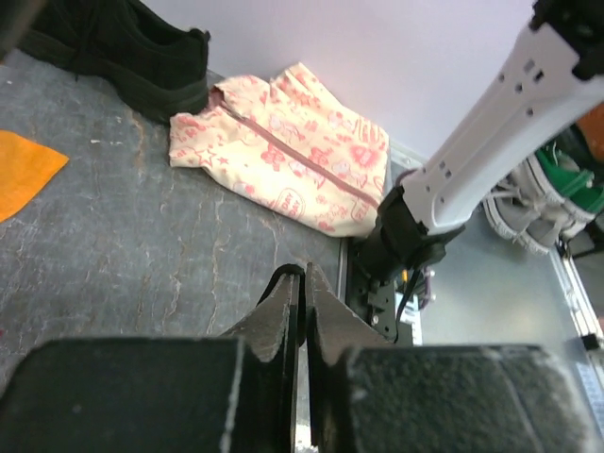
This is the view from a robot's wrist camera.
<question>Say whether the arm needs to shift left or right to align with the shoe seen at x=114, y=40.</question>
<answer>left</answer>
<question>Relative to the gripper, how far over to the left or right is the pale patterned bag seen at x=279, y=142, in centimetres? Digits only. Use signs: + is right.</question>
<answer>-3.5</answer>
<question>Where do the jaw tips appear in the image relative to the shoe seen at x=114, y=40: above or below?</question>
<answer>Below</answer>
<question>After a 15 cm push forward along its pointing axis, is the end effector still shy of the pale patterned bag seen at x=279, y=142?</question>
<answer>Yes</answer>
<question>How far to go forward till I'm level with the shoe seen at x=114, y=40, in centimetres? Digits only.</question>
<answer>34.2</answer>
